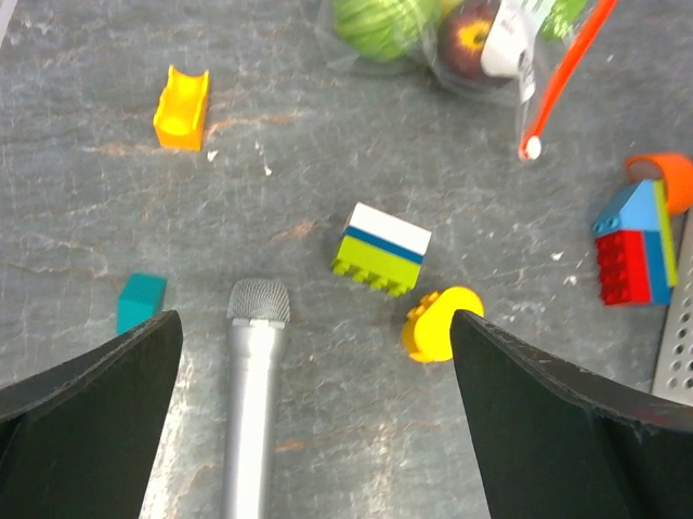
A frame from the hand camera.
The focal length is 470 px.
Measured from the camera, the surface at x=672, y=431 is 2.3 inches away.
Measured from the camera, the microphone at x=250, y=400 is 12.2 inches away.
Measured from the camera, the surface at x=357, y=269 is 14.2 inches away.
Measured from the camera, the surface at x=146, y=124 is 14.8 inches away.
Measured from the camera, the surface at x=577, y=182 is 17.8 inches away.
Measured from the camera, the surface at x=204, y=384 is 13.4 inches away.
